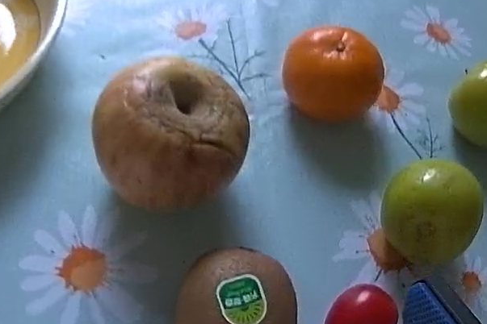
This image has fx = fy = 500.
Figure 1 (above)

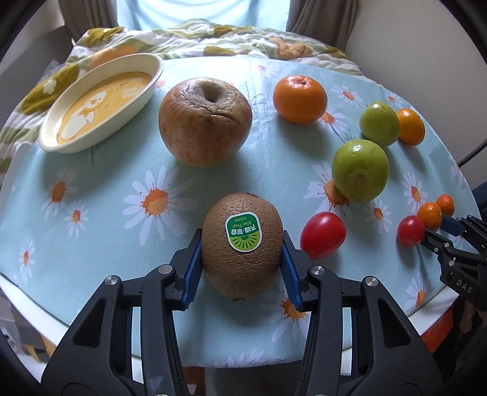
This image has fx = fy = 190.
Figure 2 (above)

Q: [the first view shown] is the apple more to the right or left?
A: left
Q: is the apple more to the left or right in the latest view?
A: right
